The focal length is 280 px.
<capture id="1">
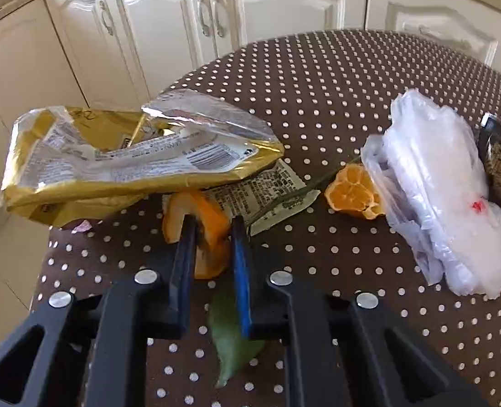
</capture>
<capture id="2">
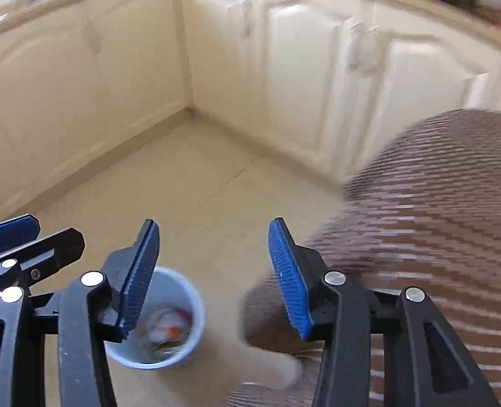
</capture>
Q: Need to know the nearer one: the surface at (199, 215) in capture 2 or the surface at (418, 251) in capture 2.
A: I'd say the surface at (418, 251) in capture 2.
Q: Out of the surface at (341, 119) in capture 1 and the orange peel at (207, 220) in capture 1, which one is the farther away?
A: The more distant is the surface at (341, 119) in capture 1.
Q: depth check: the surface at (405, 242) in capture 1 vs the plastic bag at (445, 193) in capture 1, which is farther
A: the surface at (405, 242) in capture 1
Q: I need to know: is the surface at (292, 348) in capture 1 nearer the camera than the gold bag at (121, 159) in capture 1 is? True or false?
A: True
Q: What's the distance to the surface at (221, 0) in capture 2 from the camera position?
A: 0.809 m or so.
